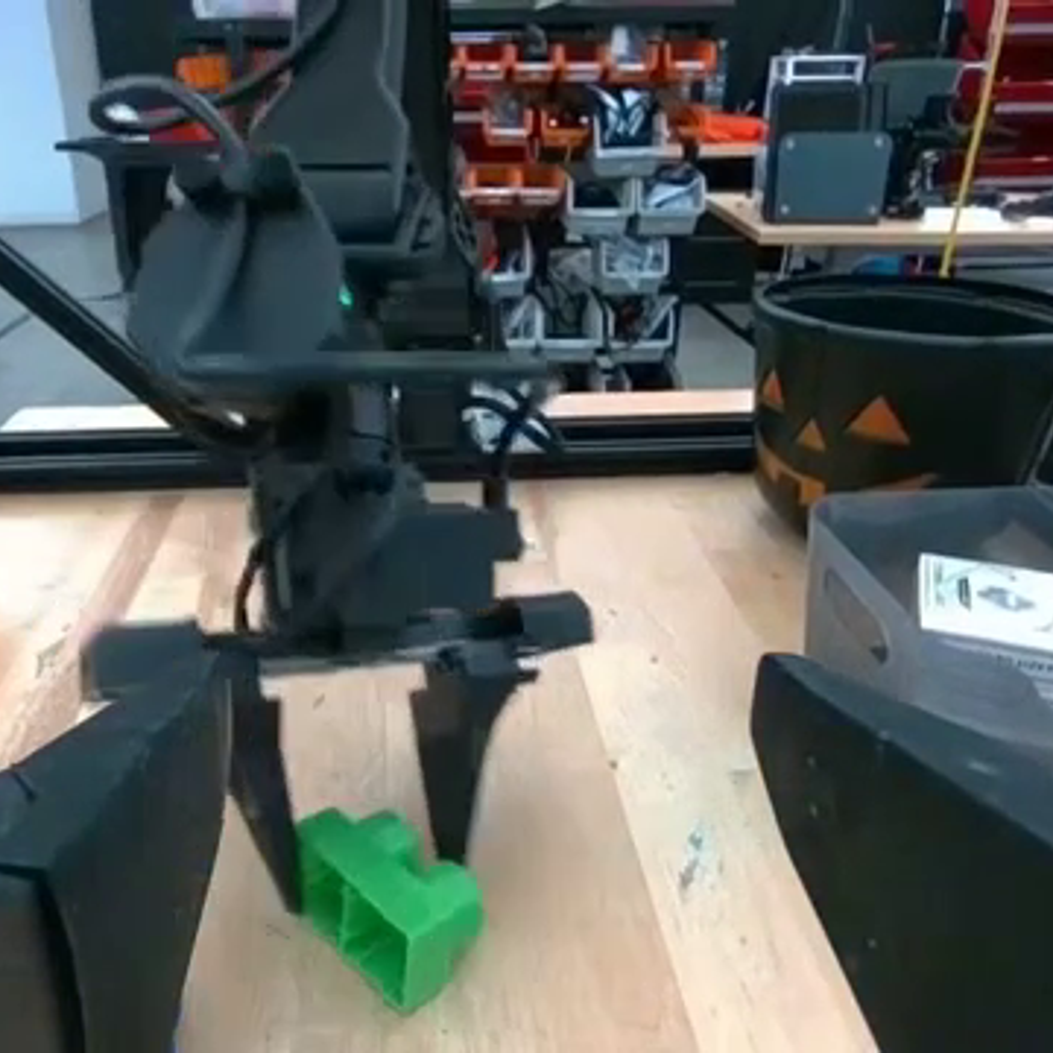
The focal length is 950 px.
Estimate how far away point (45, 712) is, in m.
0.427
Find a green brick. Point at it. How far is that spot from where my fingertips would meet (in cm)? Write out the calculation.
Where the fingertips would meet: at (502, 696), depth ~ 10.9 cm
Green brick: at (396, 911), depth ~ 28.6 cm
Forward = object depth - fingertip depth = 28.6 - 10.9 = 17.7 cm
Right of the fingertips ~ -1.5 cm
Down from the fingertips ~ 9.5 cm
Total distance = sqrt(forward**2 + right**2 + down**2) = sqrt(17.7**2 + (-1.5)**2 + 9.5**2) = 20.1 cm
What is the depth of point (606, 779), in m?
0.379
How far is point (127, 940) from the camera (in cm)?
7.5
